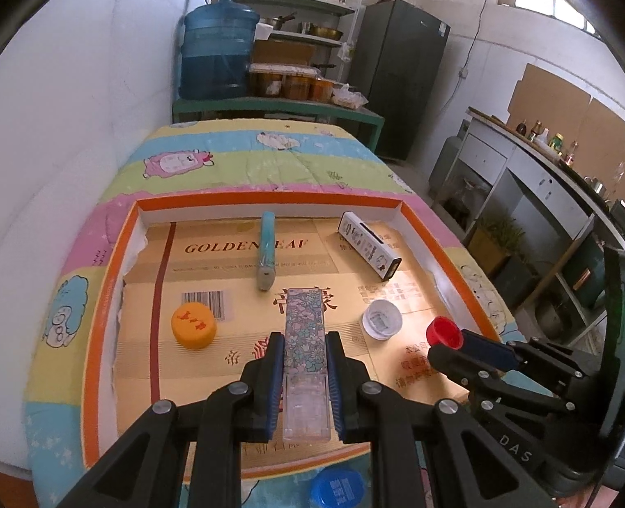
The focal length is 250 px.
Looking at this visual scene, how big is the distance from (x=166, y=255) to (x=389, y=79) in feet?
6.683

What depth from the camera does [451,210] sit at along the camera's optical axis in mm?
1364

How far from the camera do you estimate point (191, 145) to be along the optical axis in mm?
394

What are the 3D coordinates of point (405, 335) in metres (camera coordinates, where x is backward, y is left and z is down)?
(-0.187, -0.076, 0.065)

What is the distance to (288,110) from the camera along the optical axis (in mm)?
799

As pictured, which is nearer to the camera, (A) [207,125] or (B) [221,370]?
(B) [221,370]

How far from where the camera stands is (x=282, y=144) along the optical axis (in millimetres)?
450

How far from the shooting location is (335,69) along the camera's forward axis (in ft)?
5.263

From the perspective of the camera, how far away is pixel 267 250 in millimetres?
188

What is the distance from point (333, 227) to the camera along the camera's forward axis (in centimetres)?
27.1

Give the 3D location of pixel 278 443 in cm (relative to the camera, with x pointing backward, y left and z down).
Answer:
(-11.4, 1.9, 10.8)

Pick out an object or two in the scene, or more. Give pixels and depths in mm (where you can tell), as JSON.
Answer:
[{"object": "orange-rimmed cardboard tray", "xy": [103, 316], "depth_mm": 120}, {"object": "orange cap", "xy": [194, 325], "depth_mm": 141}, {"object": "cartoon-print cloth", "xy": [235, 160], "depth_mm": 363}, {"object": "floral lid", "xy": [305, 327], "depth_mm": 118}, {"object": "water jug", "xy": [217, 52]}, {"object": "dark fridge", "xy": [399, 69], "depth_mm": 1478}]

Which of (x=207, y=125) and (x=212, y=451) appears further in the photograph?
(x=207, y=125)

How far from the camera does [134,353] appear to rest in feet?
0.415

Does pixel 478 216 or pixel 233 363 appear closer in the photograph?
pixel 233 363

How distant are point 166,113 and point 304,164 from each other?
0.557m

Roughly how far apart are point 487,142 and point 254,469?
4.838ft

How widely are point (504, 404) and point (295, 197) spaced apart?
0.246m
